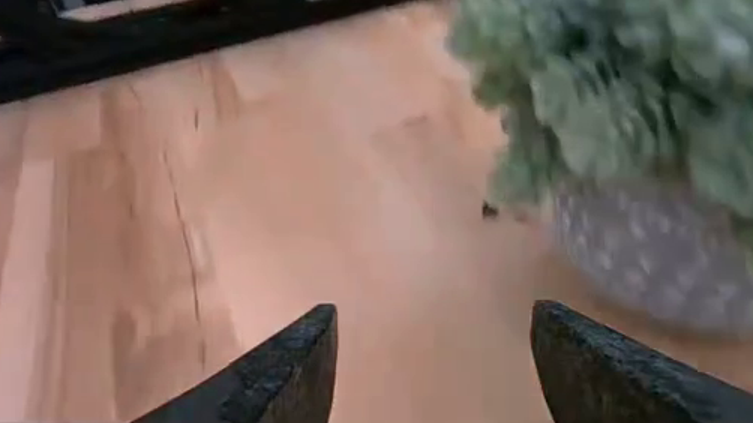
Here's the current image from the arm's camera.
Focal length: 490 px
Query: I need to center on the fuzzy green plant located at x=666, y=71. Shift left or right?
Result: right
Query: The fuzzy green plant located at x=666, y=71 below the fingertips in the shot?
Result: no
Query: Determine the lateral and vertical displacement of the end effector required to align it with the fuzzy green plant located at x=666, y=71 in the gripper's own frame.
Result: right: 52 mm, up: 52 mm
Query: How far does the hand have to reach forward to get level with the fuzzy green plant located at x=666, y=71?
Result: 20 mm
